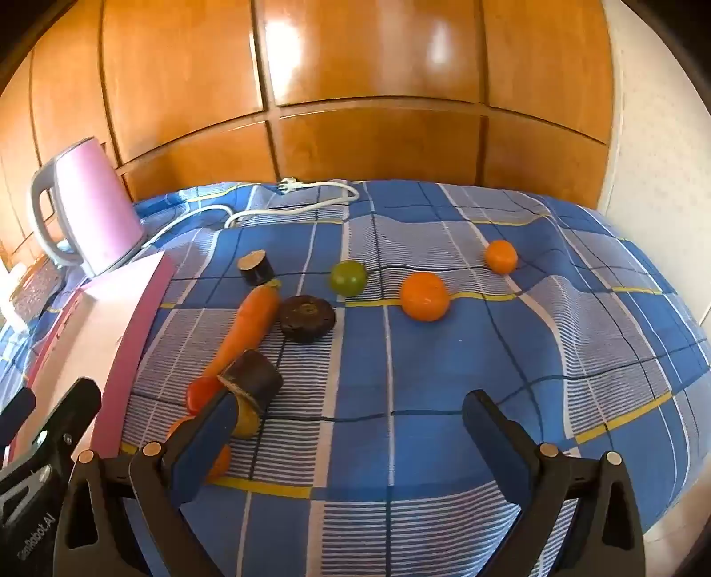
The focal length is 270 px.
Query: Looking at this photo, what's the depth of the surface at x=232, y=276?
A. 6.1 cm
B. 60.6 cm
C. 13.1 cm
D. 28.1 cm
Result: D.
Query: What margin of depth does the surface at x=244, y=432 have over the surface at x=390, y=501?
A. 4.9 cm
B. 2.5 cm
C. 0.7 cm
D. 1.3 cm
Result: B.
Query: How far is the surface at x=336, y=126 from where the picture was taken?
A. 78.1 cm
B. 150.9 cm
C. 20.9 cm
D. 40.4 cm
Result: D.
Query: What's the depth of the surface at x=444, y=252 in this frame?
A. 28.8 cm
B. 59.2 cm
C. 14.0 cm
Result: A.
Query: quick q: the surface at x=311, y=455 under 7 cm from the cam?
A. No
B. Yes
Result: A.
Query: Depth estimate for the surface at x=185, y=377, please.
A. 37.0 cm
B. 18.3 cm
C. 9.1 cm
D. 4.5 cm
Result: B.
